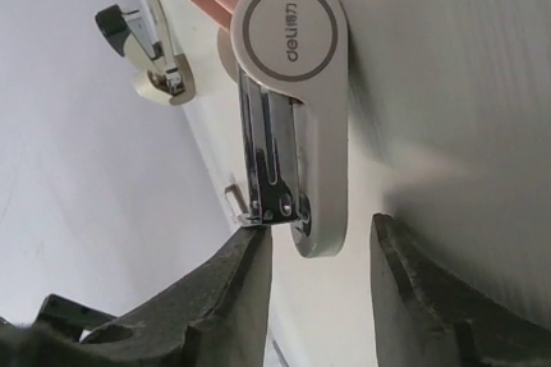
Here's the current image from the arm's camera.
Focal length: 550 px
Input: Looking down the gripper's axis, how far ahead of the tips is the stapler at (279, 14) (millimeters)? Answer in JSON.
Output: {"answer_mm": 14}
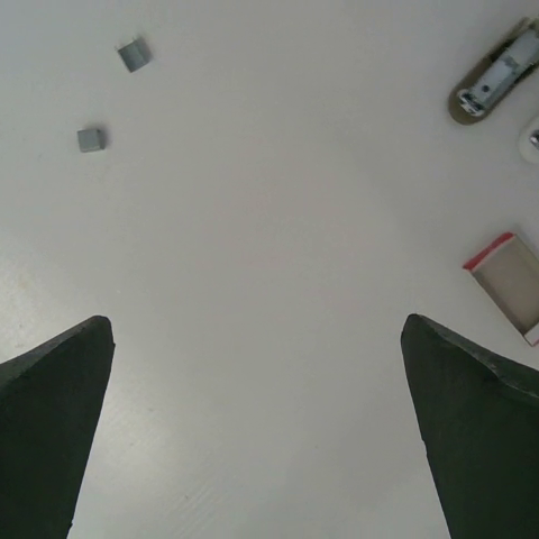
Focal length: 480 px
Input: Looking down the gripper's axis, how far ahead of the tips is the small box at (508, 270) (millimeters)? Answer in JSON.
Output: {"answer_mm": 114}
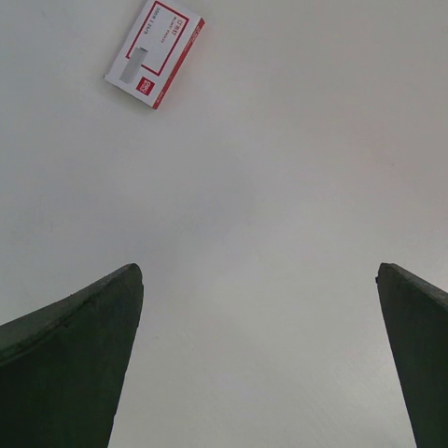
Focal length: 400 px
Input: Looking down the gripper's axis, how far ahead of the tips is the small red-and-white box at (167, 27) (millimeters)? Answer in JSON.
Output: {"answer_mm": 194}
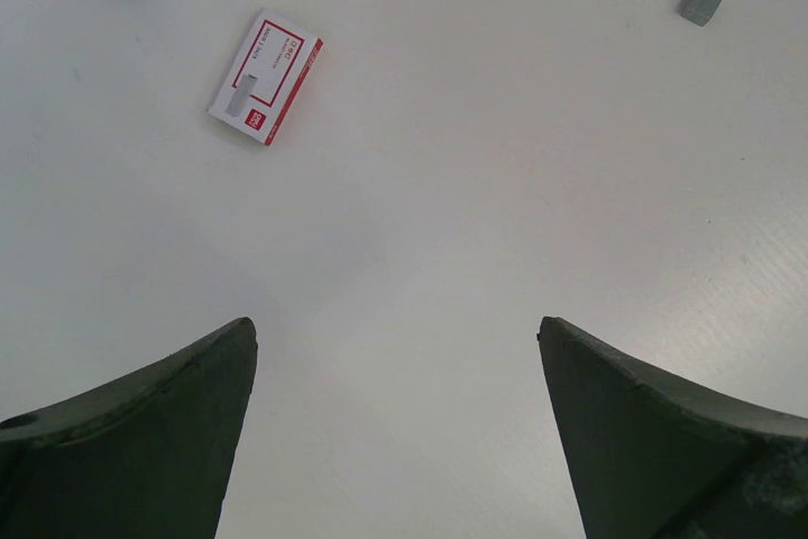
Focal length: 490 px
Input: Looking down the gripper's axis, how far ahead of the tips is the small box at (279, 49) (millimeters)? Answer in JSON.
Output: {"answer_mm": 193}
